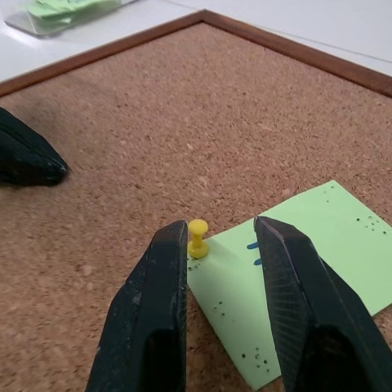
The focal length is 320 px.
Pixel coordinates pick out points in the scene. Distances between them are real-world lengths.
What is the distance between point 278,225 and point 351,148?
0.083m

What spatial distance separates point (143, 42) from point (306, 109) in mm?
148

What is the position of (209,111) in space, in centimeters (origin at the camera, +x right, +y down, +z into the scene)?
(0.8, -4.7, 18.1)

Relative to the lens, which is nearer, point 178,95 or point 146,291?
point 146,291

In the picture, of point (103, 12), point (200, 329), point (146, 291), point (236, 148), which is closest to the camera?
point (146, 291)

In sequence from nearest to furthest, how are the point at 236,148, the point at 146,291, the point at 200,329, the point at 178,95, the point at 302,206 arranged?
the point at 146,291, the point at 200,329, the point at 302,206, the point at 236,148, the point at 178,95

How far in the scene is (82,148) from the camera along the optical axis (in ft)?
0.547

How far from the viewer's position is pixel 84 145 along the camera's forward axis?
6.62 inches

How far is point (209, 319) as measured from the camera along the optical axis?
10.2 cm

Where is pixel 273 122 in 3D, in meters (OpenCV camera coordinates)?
(0.041, -0.039, 0.171)

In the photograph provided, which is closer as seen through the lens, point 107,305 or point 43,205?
point 107,305

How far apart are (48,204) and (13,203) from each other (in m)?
0.017

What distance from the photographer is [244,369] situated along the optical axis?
9.2cm

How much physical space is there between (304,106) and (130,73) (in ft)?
0.385

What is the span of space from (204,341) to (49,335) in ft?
0.163

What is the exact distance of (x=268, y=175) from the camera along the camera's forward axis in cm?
14.4

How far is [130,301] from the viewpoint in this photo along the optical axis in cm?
6.5

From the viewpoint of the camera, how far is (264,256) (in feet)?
0.313

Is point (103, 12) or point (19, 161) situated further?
point (103, 12)

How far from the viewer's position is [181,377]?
2.50 inches

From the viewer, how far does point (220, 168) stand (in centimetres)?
14.9

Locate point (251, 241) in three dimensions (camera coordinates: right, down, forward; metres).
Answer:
(0.021, 0.017, 0.121)

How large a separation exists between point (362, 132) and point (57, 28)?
1.011 feet
